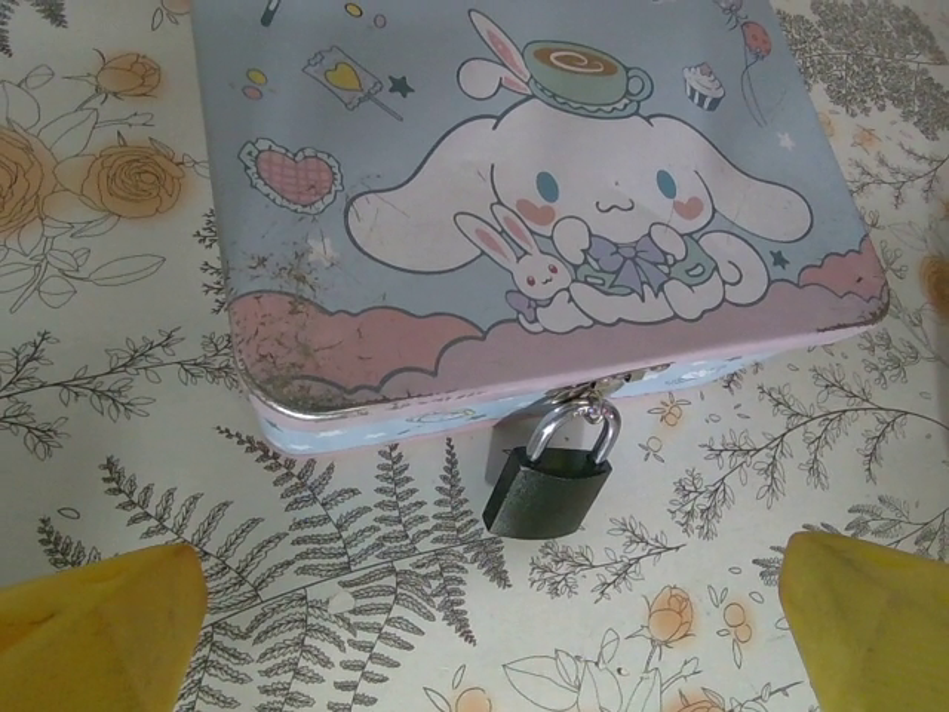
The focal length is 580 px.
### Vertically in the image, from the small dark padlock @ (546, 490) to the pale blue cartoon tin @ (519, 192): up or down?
Up.

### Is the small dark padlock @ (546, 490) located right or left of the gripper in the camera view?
Right.

